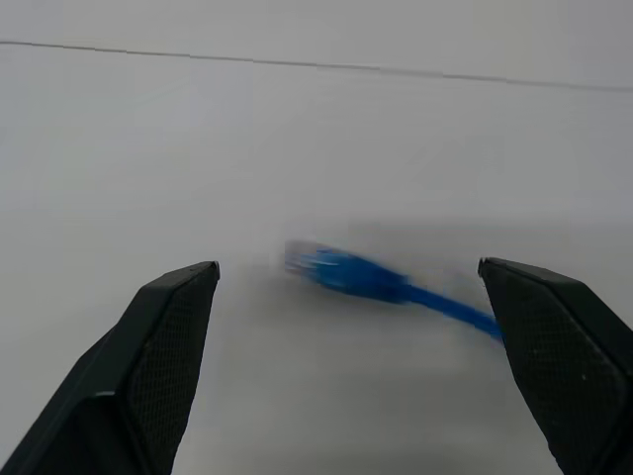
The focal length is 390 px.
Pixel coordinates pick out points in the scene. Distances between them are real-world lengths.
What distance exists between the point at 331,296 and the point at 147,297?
0.213 ft

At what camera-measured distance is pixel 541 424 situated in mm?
75

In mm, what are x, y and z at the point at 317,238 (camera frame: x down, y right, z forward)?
(1, 2, 136)

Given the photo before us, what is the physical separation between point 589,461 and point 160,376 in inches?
2.80

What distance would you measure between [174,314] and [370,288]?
0.066 meters

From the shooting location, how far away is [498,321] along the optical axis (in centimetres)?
9.5

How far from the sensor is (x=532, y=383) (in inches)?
3.07

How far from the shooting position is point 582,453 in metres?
0.064

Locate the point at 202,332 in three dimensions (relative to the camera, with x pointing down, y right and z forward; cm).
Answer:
(2.2, -2.5, 8.8)

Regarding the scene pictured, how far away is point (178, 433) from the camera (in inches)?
2.82

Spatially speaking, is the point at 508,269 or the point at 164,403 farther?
the point at 508,269

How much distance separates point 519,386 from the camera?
0.083 meters

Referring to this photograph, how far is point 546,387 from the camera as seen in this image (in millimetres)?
73

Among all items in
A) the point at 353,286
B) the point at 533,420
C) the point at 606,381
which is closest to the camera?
the point at 606,381

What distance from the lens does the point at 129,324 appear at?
66 mm

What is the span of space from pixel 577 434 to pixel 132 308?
0.260 ft

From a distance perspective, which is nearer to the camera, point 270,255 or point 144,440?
point 144,440

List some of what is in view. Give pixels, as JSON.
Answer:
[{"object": "blue cable", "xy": [381, 280]}]
